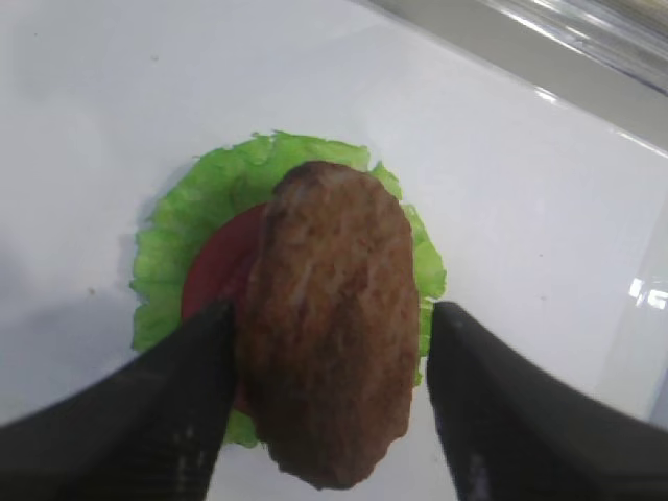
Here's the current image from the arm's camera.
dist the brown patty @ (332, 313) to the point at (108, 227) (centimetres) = 13
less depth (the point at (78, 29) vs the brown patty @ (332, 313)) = brown patty @ (332, 313)
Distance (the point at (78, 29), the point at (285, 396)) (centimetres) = 17
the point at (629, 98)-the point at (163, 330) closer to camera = point at (163, 330)
